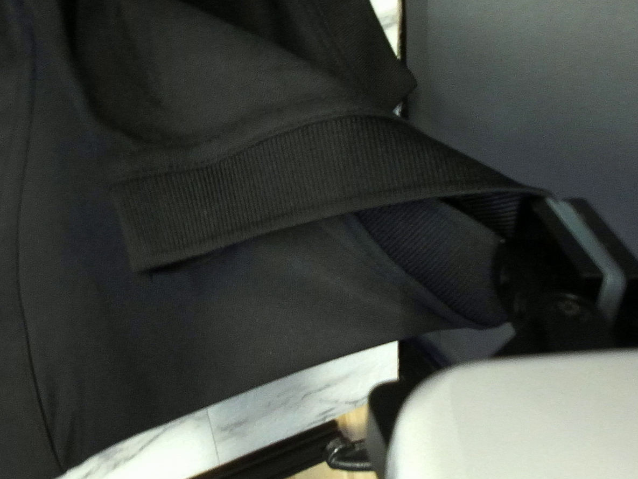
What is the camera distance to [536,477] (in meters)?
0.065

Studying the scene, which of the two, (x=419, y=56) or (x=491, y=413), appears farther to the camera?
(x=419, y=56)

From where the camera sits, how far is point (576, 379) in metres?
0.077

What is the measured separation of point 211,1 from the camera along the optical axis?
281 millimetres

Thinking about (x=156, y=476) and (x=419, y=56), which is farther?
(x=156, y=476)

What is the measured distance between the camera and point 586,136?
0.278 metres

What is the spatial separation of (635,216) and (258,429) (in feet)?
0.972

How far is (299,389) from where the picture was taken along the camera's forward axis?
1.408ft

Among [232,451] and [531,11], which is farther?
[232,451]

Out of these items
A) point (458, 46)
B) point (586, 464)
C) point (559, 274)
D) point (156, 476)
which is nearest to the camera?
point (586, 464)

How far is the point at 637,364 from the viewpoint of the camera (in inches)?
3.10

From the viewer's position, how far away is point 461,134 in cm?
36.5

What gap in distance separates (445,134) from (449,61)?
0.053m

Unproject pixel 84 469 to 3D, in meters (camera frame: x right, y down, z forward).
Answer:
(-0.155, 0.152, 0.380)

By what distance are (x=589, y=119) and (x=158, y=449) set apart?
341 mm

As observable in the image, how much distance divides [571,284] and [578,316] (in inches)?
0.47

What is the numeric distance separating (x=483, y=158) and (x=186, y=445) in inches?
11.20

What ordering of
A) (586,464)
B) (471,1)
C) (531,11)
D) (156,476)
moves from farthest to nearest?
(156,476) → (471,1) → (531,11) → (586,464)

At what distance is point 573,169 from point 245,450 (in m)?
0.306

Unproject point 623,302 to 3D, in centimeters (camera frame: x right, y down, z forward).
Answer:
(6.4, 1.3, 11.9)

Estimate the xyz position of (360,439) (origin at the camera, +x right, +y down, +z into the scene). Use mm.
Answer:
(34, 164, 469)

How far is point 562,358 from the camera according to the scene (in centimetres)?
8.1

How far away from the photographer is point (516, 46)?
0.966ft
